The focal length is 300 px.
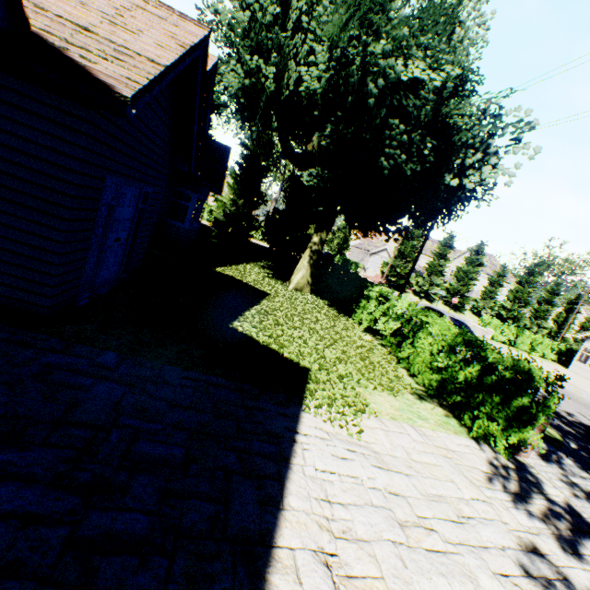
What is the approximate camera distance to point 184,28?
5090mm

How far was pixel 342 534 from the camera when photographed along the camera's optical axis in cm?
282

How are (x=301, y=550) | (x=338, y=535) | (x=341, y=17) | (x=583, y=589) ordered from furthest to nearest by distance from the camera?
(x=341, y=17) > (x=583, y=589) > (x=338, y=535) > (x=301, y=550)

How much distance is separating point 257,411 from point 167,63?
5.07 meters

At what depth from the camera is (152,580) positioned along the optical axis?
6.49 feet

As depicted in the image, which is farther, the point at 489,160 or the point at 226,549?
the point at 489,160

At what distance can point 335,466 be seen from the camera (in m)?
3.68

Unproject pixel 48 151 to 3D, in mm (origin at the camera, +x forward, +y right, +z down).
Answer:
(3857, -3225, -1874)

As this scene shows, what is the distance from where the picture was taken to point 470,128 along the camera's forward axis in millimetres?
11391

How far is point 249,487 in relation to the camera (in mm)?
2934

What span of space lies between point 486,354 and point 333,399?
10.8ft

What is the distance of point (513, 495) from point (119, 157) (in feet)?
27.2

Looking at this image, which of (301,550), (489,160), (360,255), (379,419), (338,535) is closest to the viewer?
(301,550)

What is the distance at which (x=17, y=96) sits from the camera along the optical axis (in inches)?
144

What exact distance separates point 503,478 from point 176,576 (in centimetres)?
521

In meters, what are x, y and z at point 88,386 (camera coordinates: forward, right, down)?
(3.42, -2.39, 1.06)

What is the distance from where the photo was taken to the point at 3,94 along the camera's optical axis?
11.9 ft

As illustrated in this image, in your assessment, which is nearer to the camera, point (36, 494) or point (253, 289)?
point (36, 494)

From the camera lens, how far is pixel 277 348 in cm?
641

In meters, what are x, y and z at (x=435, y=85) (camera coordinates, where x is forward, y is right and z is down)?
(7.31, 3.48, -5.20)

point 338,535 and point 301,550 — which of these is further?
point 338,535

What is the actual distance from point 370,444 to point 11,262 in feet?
18.8

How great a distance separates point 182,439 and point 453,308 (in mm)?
51361
